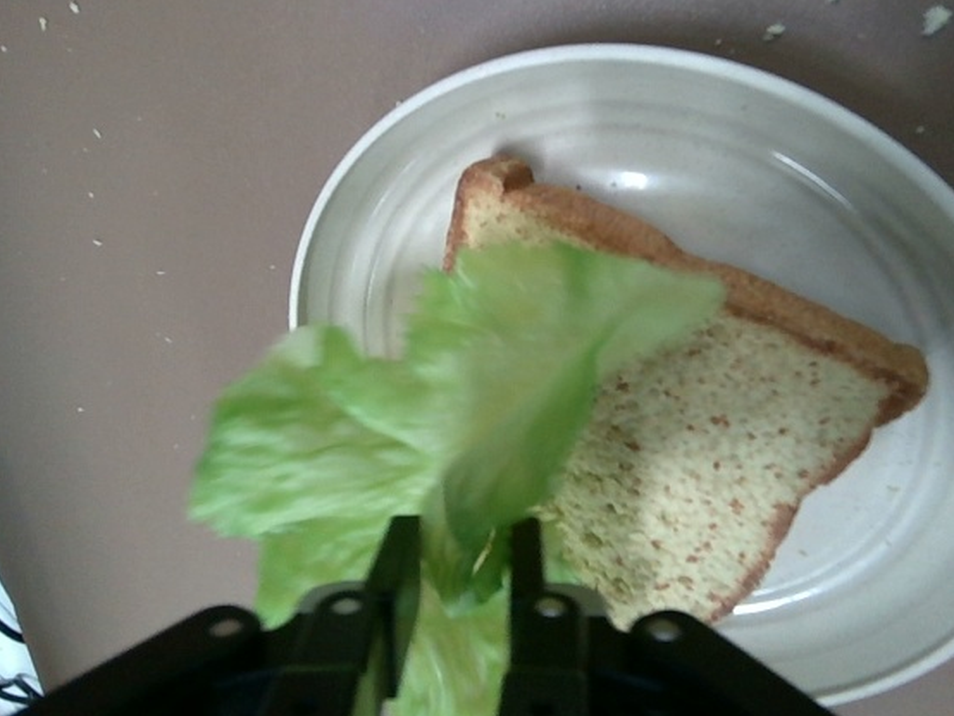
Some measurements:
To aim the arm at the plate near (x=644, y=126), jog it 4.1 cm to the right and 10.3 cm up.
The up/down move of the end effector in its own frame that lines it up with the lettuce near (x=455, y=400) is 4.1 cm up.
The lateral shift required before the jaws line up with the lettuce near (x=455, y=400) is 0.2 cm to the left.
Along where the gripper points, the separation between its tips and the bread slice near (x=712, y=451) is 0.9 cm.
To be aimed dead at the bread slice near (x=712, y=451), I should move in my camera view up.
